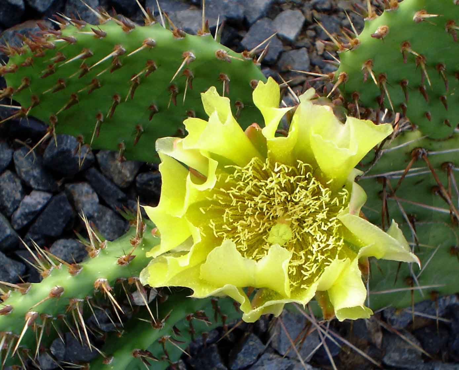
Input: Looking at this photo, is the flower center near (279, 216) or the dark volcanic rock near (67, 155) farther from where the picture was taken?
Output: The dark volcanic rock lies farther out.
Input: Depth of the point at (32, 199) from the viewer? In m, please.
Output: 0.322 meters or so.
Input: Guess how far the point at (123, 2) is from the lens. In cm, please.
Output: It's about 34.2 centimeters away.
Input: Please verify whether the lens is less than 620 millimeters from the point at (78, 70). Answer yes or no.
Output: Yes.
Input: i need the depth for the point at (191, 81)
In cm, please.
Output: I'd estimate 25.5 centimeters.
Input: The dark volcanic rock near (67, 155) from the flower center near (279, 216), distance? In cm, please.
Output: Estimated: 11.6 centimeters.
